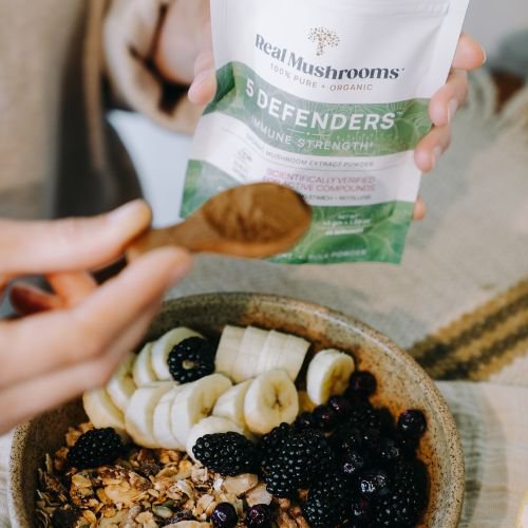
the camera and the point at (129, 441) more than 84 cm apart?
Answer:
No.
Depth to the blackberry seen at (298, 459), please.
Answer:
43.2 cm.
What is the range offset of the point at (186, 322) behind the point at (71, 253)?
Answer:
13.2 cm.
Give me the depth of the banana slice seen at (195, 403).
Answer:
46.3 cm.
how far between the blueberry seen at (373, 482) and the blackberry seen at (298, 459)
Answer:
3.3 cm.
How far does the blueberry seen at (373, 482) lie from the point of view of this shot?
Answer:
43.6 cm.
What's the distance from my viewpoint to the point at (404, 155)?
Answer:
47.2 cm.
